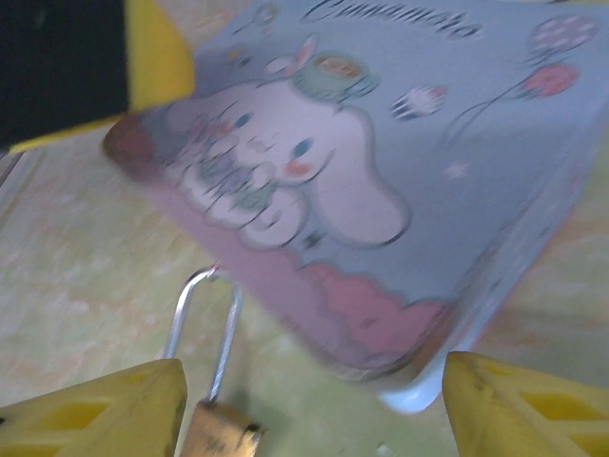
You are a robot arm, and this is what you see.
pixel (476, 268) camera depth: 3 inches.
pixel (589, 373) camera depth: 5 inches.
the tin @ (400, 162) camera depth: 4 inches.
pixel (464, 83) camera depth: 4 inches.
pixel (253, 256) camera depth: 4 inches.
